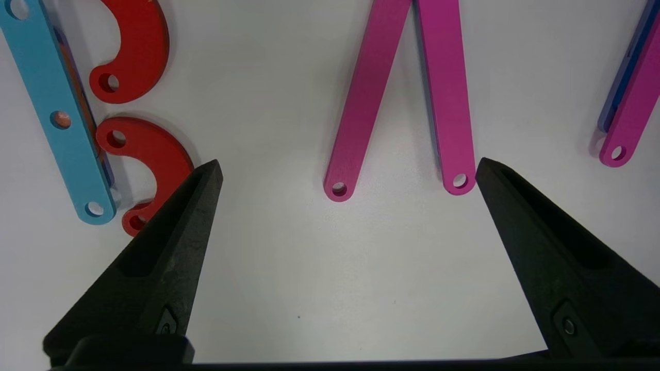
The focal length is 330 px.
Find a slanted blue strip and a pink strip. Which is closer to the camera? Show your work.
Slanted blue strip: at (31, 37), depth ≈ 15.4 cm
Pink strip: at (455, 148), depth ≈ 19.6 cm
Comparison: 15.4 < 19.6
Closer: slanted blue strip
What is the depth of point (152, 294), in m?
0.07
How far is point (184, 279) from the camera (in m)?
0.09
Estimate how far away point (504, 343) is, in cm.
26.8
